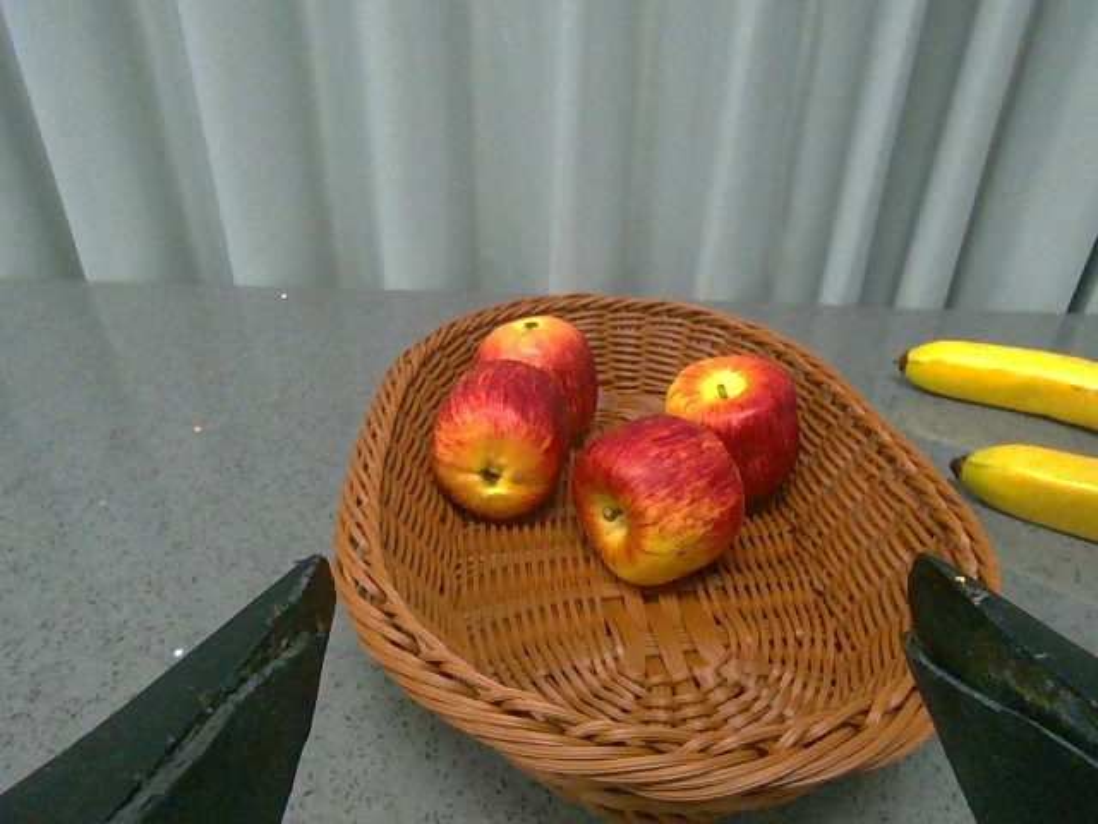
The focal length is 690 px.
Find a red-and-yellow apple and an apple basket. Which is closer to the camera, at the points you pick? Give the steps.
Red-and-yellow apple: at (742, 395), depth ≈ 31.4 cm
Apple basket: at (729, 687), depth ≈ 24.8 cm
Comparison: 24.8 < 31.4
Answer: apple basket
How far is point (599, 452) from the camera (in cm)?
27.7
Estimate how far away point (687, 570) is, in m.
0.276
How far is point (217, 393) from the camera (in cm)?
46.4
